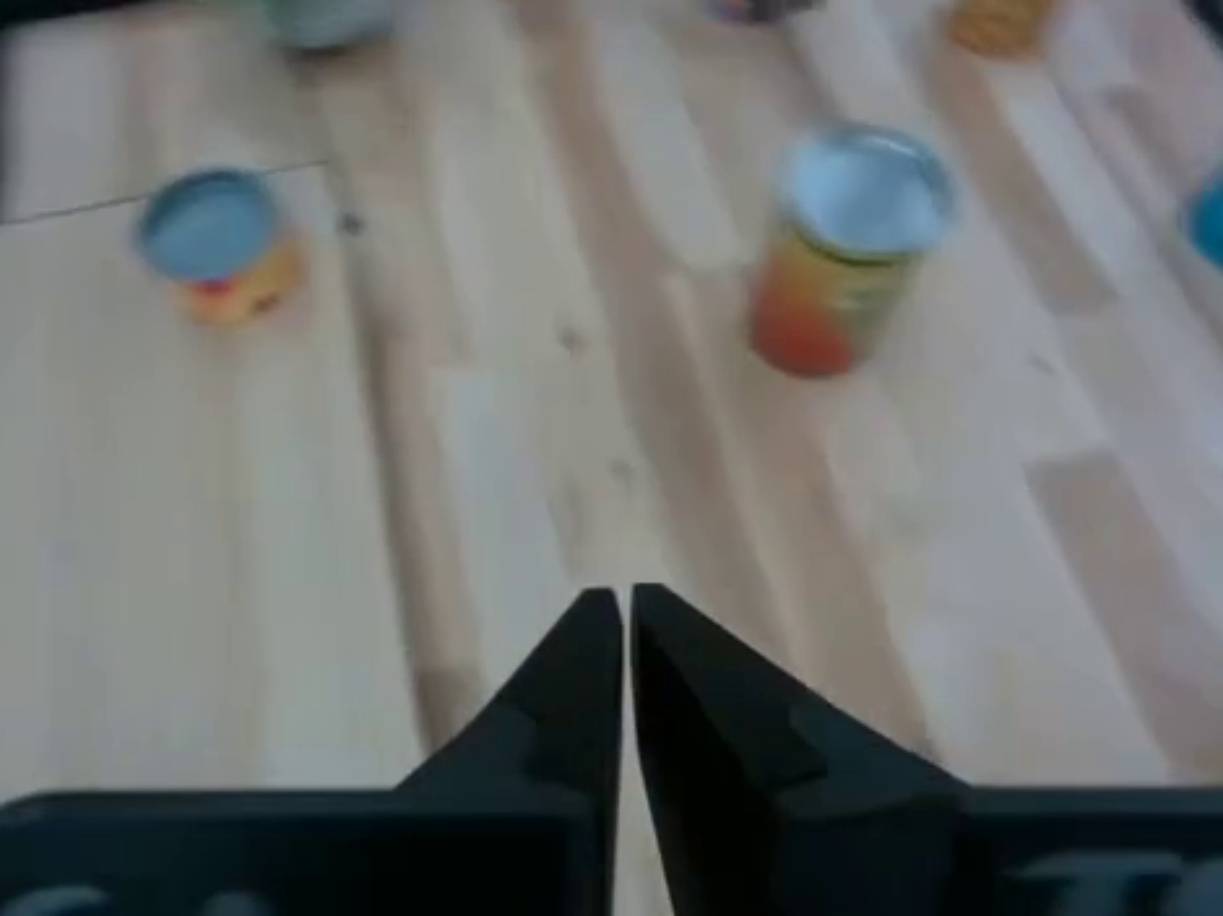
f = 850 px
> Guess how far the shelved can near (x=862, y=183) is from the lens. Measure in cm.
Its depth is about 34.0 cm.
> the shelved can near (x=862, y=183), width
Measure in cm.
roughly 5.8 cm
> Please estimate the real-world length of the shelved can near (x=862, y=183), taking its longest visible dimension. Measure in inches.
4.2 in or so.
